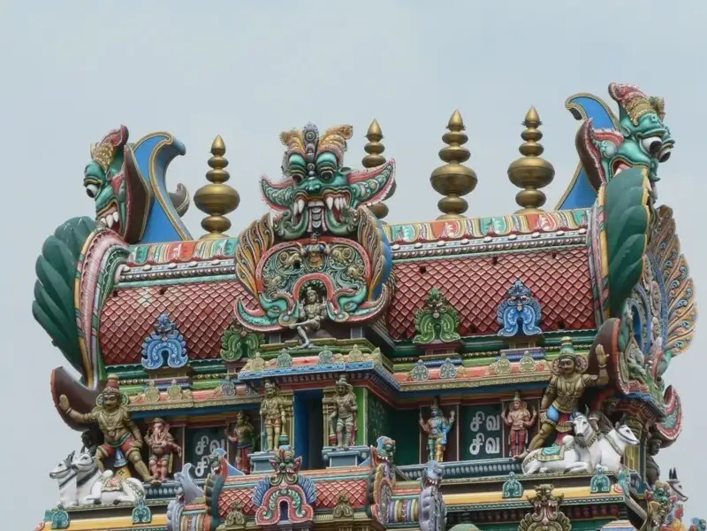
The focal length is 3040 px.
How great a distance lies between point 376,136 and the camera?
5494 centimetres

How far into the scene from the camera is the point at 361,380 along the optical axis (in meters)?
49.9

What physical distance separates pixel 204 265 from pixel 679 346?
8.42 metres

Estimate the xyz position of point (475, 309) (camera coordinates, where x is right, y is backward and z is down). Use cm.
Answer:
(205, -5119, 74)

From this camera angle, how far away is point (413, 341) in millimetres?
51469

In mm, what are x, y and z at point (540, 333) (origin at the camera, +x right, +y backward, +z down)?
(3122, -50719, 1129)

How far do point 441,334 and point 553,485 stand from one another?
366 cm

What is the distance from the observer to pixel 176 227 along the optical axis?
54.9 meters

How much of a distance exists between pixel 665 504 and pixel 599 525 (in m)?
2.02

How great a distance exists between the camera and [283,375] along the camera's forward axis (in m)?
50.1

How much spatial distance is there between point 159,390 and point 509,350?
624 centimetres

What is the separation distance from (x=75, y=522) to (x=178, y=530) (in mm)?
2499

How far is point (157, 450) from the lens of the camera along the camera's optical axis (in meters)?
52.1

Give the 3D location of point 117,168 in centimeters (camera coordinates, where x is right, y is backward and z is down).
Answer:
(-426, -5469, -174)

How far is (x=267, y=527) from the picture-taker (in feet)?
159

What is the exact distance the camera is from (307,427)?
50750 millimetres

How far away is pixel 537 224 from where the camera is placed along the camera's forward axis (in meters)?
51.8

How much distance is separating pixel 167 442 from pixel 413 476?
4526 mm
